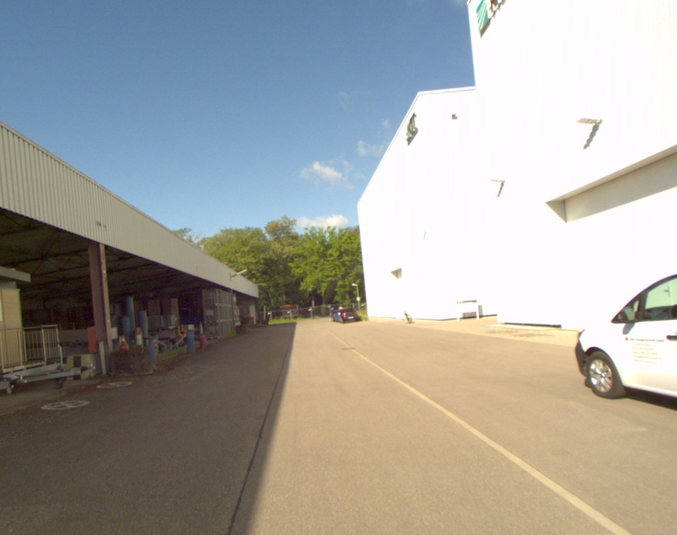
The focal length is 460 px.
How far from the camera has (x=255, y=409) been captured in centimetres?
782

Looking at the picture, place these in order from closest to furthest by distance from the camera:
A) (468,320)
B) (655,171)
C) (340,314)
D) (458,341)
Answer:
(655,171), (458,341), (468,320), (340,314)

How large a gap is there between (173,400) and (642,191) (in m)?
13.1

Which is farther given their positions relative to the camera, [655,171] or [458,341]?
[458,341]

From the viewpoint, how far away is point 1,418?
25.9 ft

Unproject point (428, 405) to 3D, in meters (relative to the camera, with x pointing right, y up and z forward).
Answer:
(1.41, -2.26, 7.57)

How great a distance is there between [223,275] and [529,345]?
2489 centimetres

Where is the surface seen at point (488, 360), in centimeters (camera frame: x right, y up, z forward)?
(362, -235, 1177)

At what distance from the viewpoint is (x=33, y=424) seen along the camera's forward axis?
7324 millimetres

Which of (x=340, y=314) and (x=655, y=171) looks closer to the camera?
(x=655, y=171)

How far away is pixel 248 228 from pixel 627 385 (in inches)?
2799

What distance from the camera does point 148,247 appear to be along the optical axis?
17.2 metres

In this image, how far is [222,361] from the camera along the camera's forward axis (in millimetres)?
16391

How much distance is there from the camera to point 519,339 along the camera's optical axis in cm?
1550

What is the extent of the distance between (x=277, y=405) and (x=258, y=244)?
69.6 m

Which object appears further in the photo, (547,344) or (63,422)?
(547,344)

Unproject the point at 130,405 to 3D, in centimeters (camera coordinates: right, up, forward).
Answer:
(-422, -277, 873)

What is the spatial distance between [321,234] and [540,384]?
70.6 m

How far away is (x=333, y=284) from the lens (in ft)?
261

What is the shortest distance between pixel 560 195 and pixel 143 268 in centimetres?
2245

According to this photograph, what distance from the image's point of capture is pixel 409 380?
10.1 meters

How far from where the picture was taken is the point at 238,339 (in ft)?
101

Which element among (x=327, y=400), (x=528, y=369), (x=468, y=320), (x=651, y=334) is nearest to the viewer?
(x=651, y=334)
